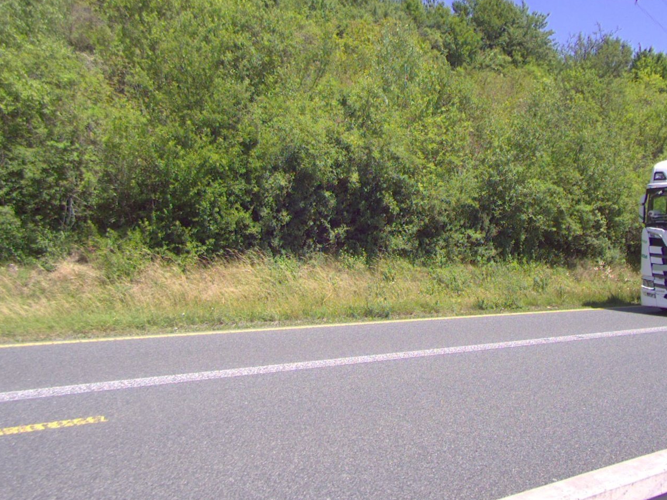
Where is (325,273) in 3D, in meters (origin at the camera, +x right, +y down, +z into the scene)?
(-0.20, 0.59, 13.24)

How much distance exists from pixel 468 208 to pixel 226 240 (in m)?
8.46

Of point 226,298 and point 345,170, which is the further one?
point 345,170

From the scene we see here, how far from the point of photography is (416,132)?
1630cm

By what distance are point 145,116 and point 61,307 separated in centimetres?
504

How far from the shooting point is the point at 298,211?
45.2 feet

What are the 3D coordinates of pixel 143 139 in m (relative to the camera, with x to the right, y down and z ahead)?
(-4.04, -2.25, 10.97)

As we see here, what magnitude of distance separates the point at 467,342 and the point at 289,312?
3740mm

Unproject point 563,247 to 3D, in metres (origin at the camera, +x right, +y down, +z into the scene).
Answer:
(8.96, -0.11, 20.33)

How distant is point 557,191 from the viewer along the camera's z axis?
17.0m

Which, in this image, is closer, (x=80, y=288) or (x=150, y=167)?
(x=80, y=288)

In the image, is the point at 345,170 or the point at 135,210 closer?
the point at 135,210

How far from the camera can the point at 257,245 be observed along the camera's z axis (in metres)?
13.2

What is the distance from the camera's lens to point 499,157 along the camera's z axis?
16446mm

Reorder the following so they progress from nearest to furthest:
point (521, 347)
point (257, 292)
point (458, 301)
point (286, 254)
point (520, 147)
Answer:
point (521, 347) → point (257, 292) → point (458, 301) → point (286, 254) → point (520, 147)

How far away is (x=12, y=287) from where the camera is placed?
9813 mm

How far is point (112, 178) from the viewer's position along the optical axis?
11914 mm

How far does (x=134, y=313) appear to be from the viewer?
8.81m

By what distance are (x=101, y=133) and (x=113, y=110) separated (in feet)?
1.98

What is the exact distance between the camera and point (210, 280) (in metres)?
11.8

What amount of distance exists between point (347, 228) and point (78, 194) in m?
7.06

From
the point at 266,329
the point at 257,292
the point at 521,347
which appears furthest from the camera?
the point at 257,292

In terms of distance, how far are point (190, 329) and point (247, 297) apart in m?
2.81
